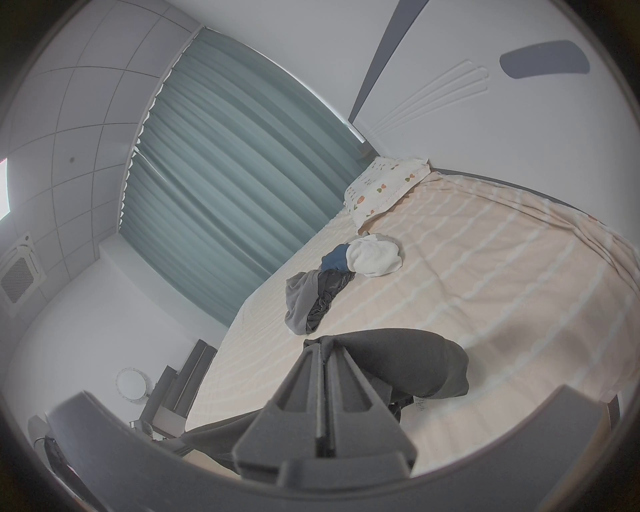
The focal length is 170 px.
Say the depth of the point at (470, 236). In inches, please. 12.3
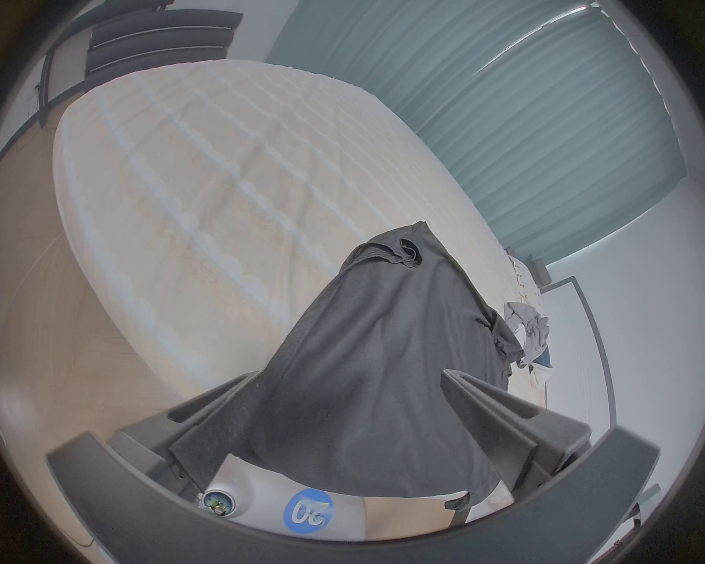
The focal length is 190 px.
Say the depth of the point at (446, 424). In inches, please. 8.3
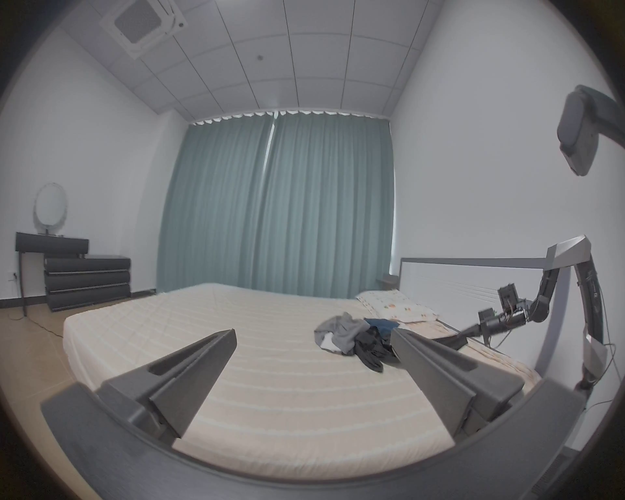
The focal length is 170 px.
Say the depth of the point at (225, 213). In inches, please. 80.2
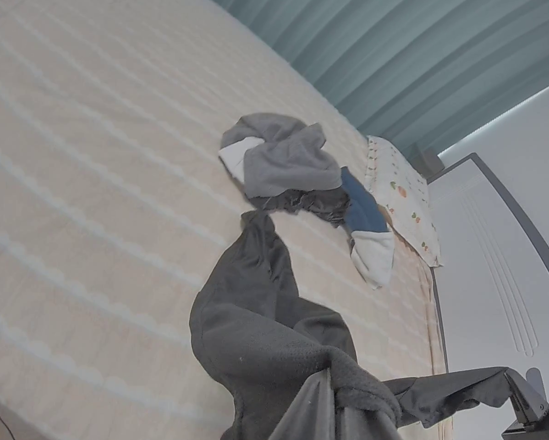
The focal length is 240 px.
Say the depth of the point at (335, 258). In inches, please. 20.2
